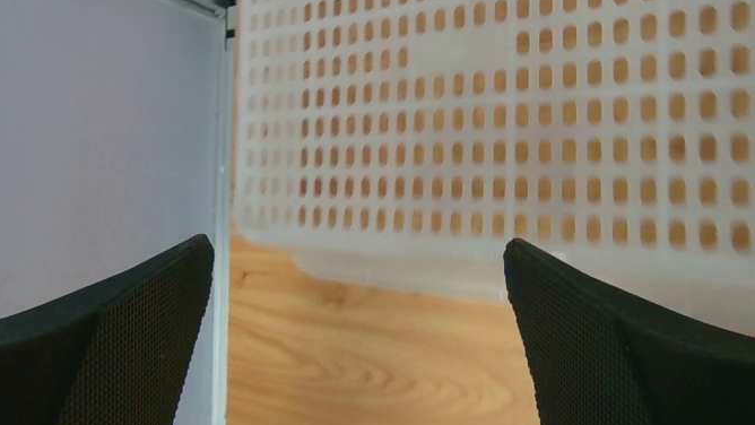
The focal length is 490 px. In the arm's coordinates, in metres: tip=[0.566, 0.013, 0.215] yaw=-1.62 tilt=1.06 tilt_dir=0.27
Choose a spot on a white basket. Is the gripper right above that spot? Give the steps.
White basket: pixel (535, 74)
Where the gripper would land: (447, 242)
Gap right in the image ≈ 0.041 m
Gap up in the image ≈ 0.071 m
Image right, in the arm's axes = (cos(yaw), sin(yaw)) = (cos(-1.62), sin(-1.62)) = (-0.049, -0.999)
Image up, in the arm's axes = (-sin(yaw), cos(yaw)) = (0.999, -0.049)
Move = gap right · image right + gap up · image up = 0.041 · (-0.049, -0.999) + 0.071 · (0.999, -0.049) = (0.069, -0.044) m
Target = tip + move = (0.566, 0.013) + (0.069, -0.044) = (0.635, -0.031) m
Distance to move = √(0.069² + (-0.044)²) = 0.082 m
Lined up (within 0.02 m)? 0.082 ≥ 0.02, so no
